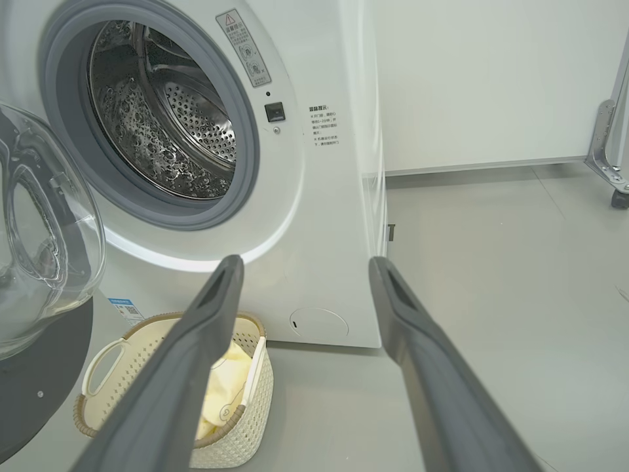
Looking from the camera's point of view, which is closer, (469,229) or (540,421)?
(540,421)

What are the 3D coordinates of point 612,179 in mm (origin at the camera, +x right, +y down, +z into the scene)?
(737, -141, 825)

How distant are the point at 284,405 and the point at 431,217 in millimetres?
629

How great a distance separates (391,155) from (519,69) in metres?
0.36

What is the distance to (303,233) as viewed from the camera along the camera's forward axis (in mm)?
441

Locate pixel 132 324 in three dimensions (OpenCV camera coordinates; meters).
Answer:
(-0.407, 0.196, 0.686)

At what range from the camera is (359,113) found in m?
0.35

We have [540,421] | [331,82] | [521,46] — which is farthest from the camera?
[521,46]

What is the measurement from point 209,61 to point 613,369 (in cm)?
71.6

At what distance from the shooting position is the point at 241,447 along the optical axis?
432mm

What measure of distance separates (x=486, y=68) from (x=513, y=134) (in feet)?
0.66

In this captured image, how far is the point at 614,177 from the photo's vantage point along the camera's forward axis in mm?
831

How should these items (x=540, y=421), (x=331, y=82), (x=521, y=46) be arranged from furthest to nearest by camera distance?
1. (x=521, y=46)
2. (x=540, y=421)
3. (x=331, y=82)

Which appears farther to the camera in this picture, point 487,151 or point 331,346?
point 487,151

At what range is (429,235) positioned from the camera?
86.2 centimetres

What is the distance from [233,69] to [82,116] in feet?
0.92

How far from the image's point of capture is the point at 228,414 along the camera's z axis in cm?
42.8

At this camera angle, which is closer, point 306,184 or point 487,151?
point 306,184

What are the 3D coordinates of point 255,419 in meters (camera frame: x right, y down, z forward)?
(-0.085, 0.261, 0.453)

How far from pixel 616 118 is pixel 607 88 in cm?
9.9

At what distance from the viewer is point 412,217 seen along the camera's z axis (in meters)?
0.94

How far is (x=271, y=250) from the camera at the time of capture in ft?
1.54

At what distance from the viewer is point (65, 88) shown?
402 millimetres
